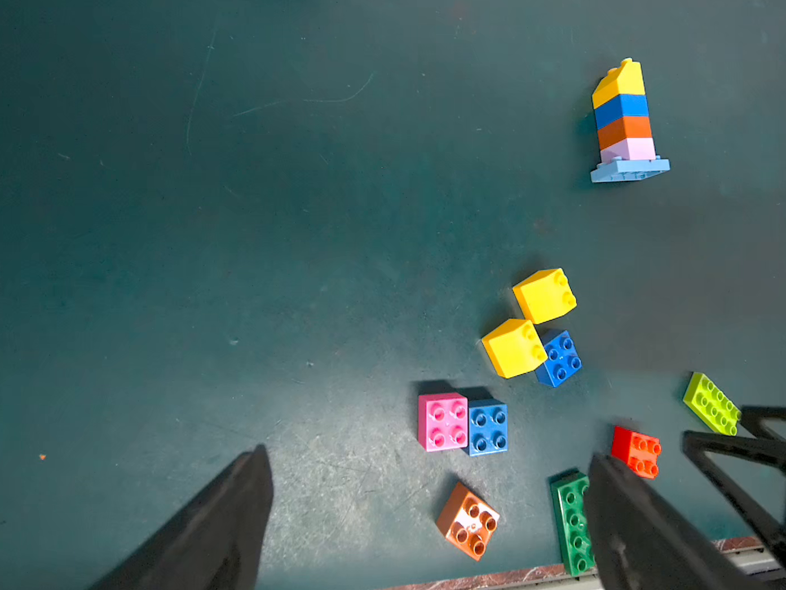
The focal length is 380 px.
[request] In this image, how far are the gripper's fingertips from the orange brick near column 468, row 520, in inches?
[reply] 8.1 in
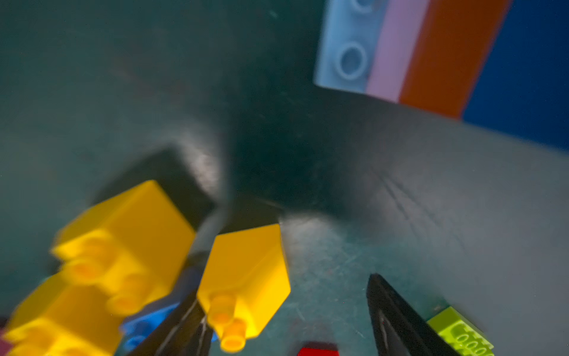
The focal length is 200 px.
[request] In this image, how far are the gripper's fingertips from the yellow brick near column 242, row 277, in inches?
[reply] 1.4 in
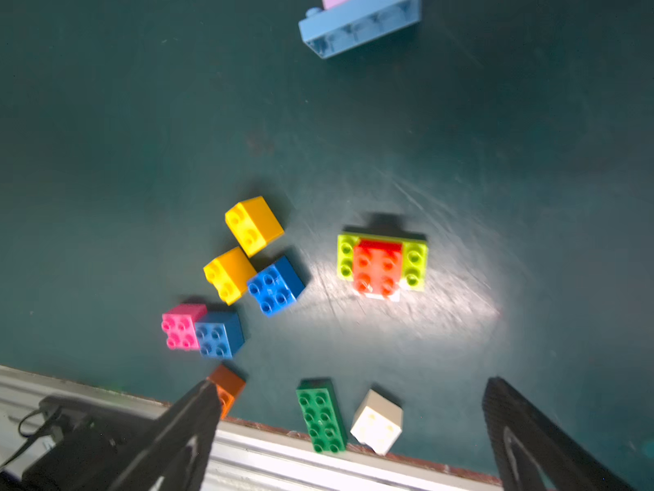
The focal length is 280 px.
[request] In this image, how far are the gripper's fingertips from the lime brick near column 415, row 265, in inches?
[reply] 4.7 in
